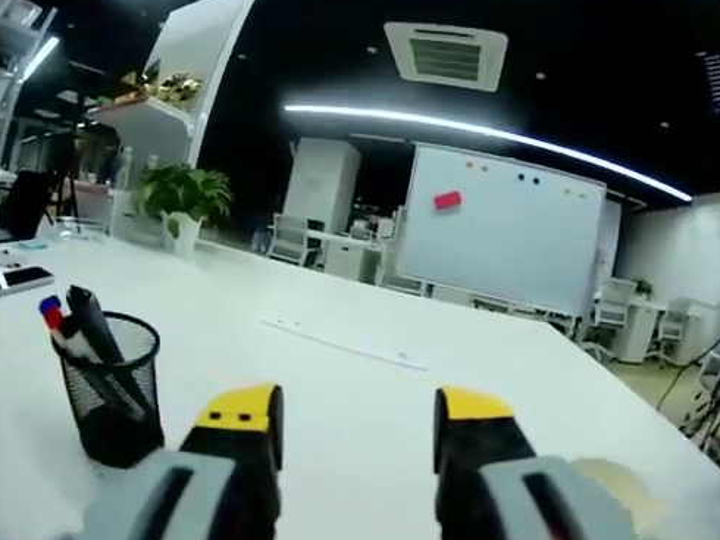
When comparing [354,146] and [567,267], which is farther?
[354,146]

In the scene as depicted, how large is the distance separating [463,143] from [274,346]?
489.5 centimetres

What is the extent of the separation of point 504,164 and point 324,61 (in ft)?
8.54

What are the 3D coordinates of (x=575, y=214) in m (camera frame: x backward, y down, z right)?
(-1.066, -0.213, 0.909)

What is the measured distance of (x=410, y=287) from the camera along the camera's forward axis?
317.6 centimetres

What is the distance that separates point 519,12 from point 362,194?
4.84 metres

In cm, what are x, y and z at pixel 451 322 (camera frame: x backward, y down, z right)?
(-78.5, 14.2, 24.0)

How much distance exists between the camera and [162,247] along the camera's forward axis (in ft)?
3.01

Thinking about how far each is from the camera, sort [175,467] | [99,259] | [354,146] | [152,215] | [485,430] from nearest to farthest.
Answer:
[175,467], [485,430], [99,259], [152,215], [354,146]

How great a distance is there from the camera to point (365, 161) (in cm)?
601.7

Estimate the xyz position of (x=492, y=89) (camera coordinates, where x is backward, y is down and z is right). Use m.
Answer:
(-2.348, -1.663, 1.256)

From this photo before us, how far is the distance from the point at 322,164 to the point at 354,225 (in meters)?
1.37

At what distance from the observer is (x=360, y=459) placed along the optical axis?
0.25 meters

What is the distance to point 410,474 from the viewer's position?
23.3 cm

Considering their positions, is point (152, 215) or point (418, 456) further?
point (152, 215)

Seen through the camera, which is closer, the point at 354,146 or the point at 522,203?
the point at 522,203

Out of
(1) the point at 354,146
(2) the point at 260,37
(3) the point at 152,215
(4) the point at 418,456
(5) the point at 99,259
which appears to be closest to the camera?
(4) the point at 418,456

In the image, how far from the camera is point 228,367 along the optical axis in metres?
0.36

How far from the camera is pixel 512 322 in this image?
881 mm

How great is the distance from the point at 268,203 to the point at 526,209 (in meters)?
5.04

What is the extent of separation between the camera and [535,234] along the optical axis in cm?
113.2

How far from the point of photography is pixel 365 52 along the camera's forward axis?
249.8cm

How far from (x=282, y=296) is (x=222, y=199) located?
0.55 m
